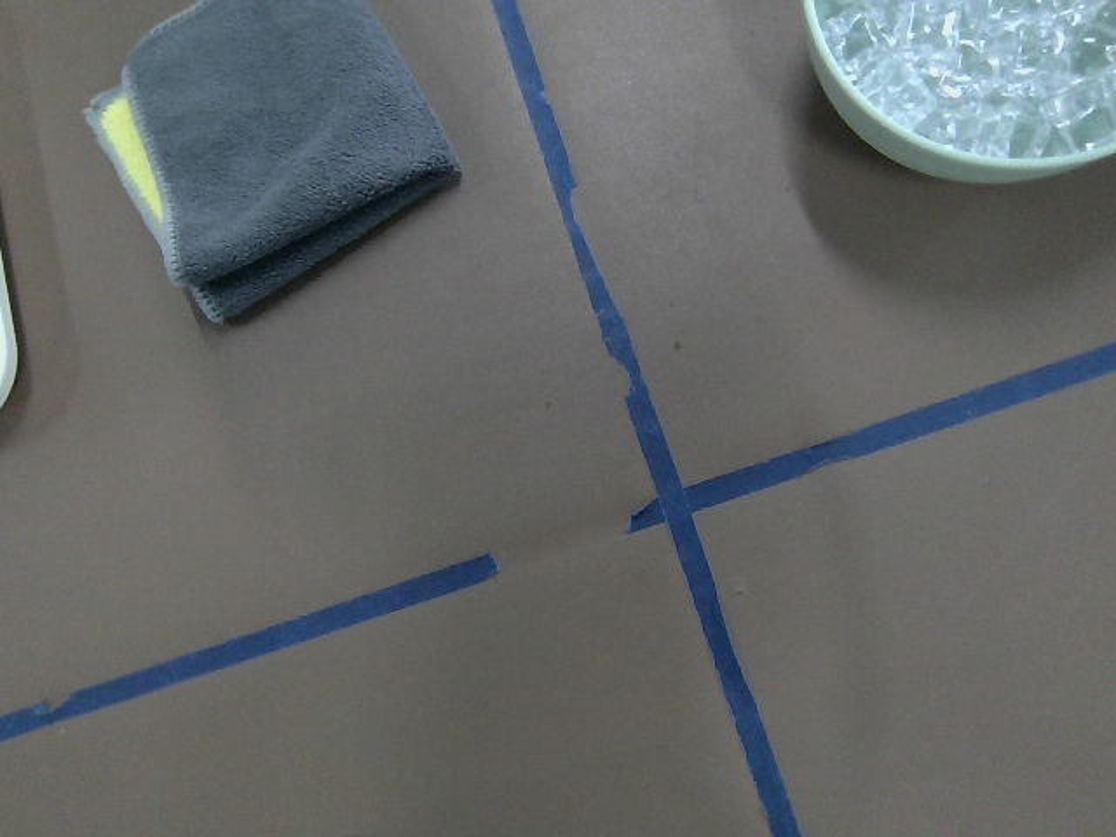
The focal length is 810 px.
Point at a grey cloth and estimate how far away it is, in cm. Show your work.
Position in the image: (288, 126)
Edge pixels: (162, 192), (395, 51)
Size in the image = sqrt((395 - 162)^2 + (192 - 51)^2) = 272 px
Real size ≈ 11.2 cm
Depth = focal length * real size / size in the image = 810 * 11.2 / 272 = 33.4 cm
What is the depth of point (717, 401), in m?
0.307
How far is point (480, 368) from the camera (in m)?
0.321
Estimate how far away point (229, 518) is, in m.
0.328
